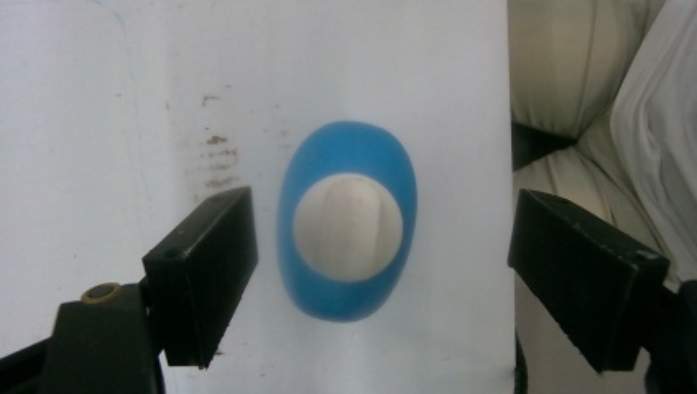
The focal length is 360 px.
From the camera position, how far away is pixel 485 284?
304 mm

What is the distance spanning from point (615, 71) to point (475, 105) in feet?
0.764

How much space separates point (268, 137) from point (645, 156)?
39.1 centimetres

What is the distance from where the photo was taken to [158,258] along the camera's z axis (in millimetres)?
67

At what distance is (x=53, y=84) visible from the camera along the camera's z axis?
11.07 inches

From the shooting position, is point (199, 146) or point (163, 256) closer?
point (163, 256)

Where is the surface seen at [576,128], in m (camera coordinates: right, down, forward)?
(0.292, -0.088, 0.456)

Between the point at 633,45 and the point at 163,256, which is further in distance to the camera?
the point at 633,45

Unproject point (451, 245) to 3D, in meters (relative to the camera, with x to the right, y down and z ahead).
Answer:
(0.086, 0.040, 0.299)

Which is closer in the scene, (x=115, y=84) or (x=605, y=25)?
(x=115, y=84)

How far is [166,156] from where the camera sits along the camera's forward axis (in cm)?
28.9

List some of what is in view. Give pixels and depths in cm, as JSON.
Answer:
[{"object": "blue bottle", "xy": [347, 232], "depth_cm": 9.8}]

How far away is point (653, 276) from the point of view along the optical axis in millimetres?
65

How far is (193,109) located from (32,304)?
0.216 metres

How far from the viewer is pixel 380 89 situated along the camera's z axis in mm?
285

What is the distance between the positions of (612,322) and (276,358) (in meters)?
0.287

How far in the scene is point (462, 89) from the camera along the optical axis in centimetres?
28.6

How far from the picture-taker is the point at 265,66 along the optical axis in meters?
0.282
